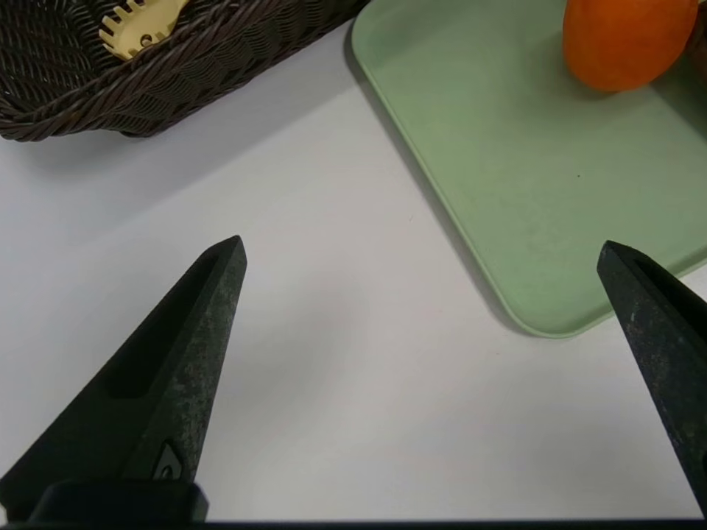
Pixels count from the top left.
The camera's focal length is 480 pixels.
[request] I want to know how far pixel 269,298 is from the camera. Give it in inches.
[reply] 13.1 in
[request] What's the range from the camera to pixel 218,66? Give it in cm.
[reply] 31.7 cm
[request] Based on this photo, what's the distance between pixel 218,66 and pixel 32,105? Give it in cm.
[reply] 11.0 cm
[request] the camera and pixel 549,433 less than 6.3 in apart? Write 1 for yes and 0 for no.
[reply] 0
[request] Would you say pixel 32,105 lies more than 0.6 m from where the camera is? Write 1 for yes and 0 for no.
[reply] 0
